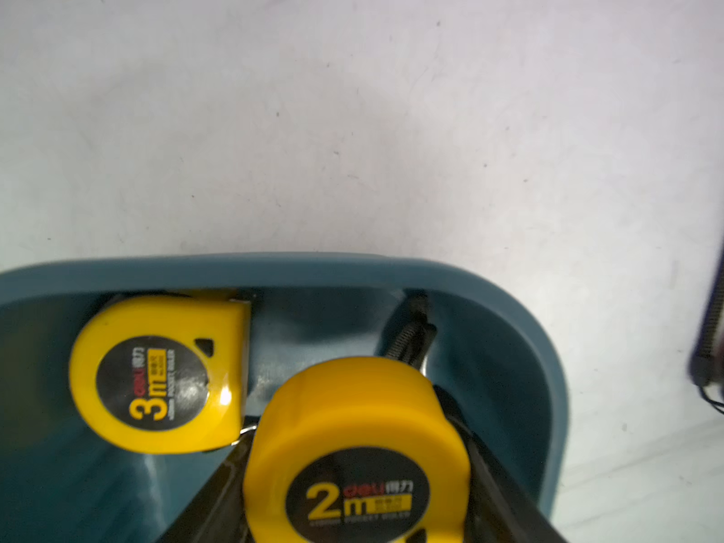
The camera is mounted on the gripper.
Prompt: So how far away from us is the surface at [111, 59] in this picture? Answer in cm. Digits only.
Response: 9.4

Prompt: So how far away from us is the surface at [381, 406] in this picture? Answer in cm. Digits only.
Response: 6.9

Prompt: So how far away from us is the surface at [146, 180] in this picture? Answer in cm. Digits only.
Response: 10.5

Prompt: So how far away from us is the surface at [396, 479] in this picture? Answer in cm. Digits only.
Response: 7.1

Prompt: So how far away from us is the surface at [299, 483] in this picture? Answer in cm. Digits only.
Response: 6.8

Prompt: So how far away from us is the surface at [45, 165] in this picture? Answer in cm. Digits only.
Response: 9.9

